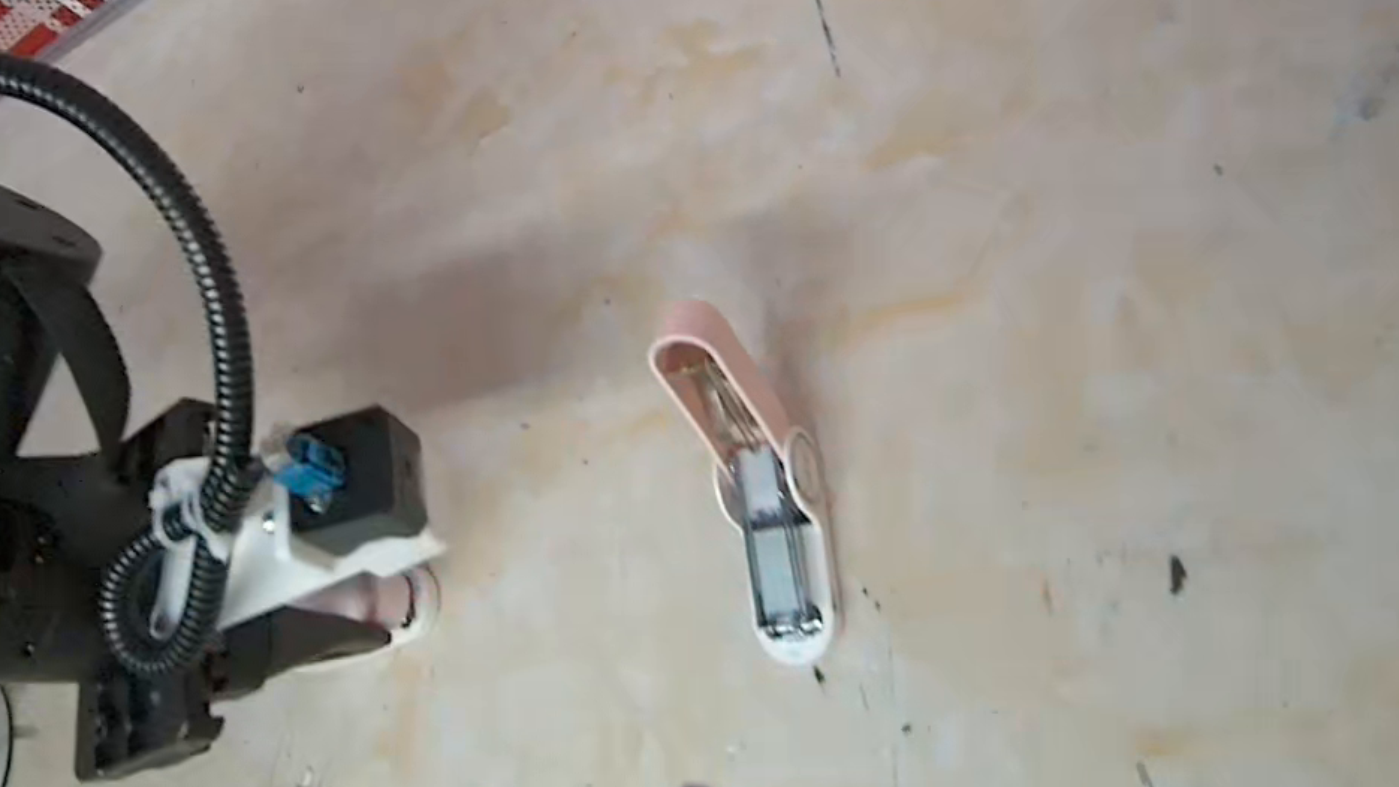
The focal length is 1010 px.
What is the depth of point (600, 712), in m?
0.35
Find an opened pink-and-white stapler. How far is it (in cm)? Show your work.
Pixel: (759, 488)
Endpoints: (690, 300), (828, 647)
Span in pixels = sqrt((828 - 690)^2 + (647 - 300)^2) = 373 px
Actual span ≈ 10.8 cm
Distance from the camera = focal length * actual span / span in pixels = 1010 * 10.8 / 373 = 29.2 cm
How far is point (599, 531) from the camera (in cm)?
37.1
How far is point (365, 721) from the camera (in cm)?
41.5
